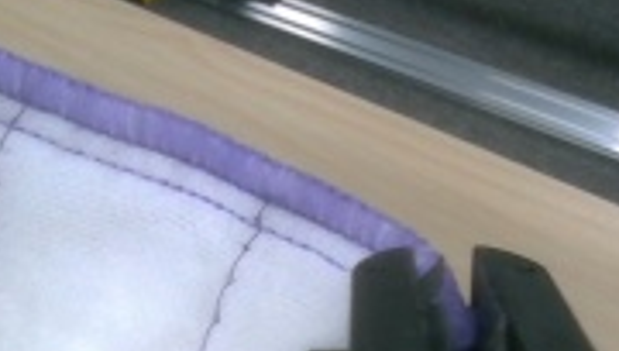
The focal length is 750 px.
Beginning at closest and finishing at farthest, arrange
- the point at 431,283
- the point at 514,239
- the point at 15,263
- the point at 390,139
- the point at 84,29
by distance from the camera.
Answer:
the point at 431,283 → the point at 15,263 → the point at 514,239 → the point at 390,139 → the point at 84,29

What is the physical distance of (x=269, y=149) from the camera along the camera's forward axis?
0.378 m

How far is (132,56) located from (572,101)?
0.900 meters

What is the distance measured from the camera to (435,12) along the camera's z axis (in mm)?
1371

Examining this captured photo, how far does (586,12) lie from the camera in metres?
1.318

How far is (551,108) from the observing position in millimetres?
1172

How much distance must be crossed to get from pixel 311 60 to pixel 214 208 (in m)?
1.288

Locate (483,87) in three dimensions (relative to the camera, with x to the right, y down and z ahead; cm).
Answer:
(28.4, -14.1, 121.8)

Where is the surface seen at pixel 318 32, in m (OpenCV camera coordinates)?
(0.019, -0.250, 1.363)

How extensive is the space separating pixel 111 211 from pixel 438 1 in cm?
133.8

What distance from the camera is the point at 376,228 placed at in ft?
0.327

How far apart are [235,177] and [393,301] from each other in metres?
0.033

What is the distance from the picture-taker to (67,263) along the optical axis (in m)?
0.116

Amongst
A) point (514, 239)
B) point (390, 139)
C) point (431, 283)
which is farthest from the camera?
point (390, 139)

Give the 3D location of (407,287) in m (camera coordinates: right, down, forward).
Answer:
(0.012, 0.013, 0.088)

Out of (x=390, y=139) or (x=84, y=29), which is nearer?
(x=390, y=139)

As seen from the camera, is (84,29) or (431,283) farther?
(84,29)

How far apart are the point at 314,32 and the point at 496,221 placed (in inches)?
42.12

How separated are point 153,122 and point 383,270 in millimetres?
41

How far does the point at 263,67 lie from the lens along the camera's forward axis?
0.416 metres

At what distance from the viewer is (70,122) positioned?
0.113 metres

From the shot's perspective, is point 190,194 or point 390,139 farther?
point 390,139

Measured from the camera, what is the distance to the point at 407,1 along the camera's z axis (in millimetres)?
1398
